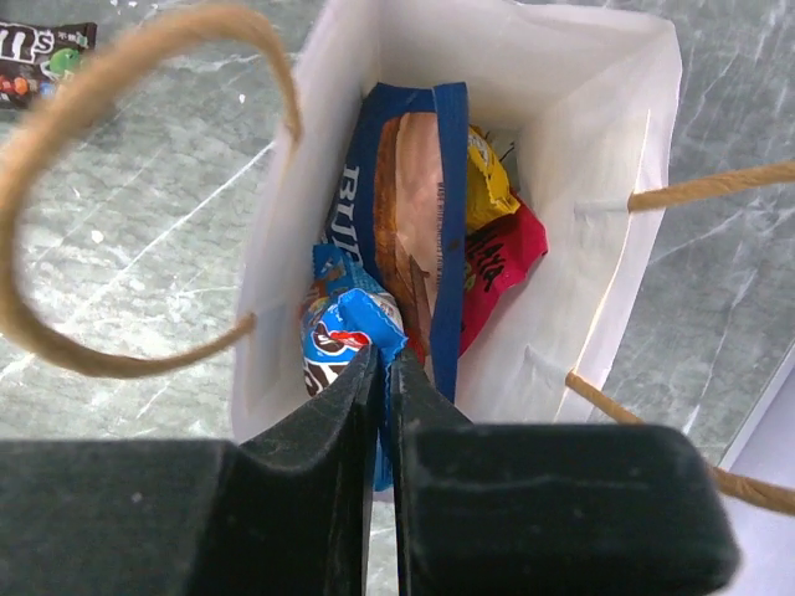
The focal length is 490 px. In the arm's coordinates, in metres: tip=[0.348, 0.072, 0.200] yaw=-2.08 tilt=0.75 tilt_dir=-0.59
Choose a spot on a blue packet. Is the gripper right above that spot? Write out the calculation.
Blue packet: pixel (352, 316)
Going straight down, the gripper lands at: (382, 280)
Error right in the picture ≈ -0.014 m
Error up in the picture ≈ 0.009 m (measured parallel to the ground, though from here the point appears below the landing spot)
Picture right, in the arm's axes = (cos(yaw), sin(yaw)) = (cos(-2.08), sin(-2.08)) = (-0.487, -0.873)
Picture up, in the arm's axes = (-sin(yaw), cos(yaw)) = (0.873, -0.487)
Move = error right · picture right + error up · picture up = -0.014 · (-0.487, -0.873) + 0.009 · (0.873, -0.487) = (0.015, 0.008) m
Goal = tip + move = (0.348, 0.072) + (0.015, 0.008) = (0.363, 0.080) m
Distance to move = √(0.015² + 0.008²) = 0.017 m
Lined up (within 0.02 m)? 0.017 < 0.02, so yes
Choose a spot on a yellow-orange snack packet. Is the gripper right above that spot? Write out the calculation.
Yellow-orange snack packet: pixel (490, 199)
Going straight down, the gripper lands at: (382, 280)
Error right in the picture ≈ 0.047 m
Error up in the picture ≈ 0.051 m
Picture right, in the arm's axes = (cos(yaw), sin(yaw)) = (cos(-2.08), sin(-2.08)) = (-0.487, -0.873)
Picture up, in the arm's axes = (-sin(yaw), cos(yaw)) = (0.873, -0.487)
Move = error right · picture right + error up · picture up = 0.047 · (-0.487, -0.873) + 0.051 · (0.873, -0.487) = (0.022, -0.066) m
Goal = tip + move = (0.348, 0.072) + (0.022, -0.066) = (0.370, 0.006) m
Distance to move = √(0.022² + (-0.066)²) = 0.070 m
Lined up (within 0.02 m)? 0.070 ≥ 0.02, so no
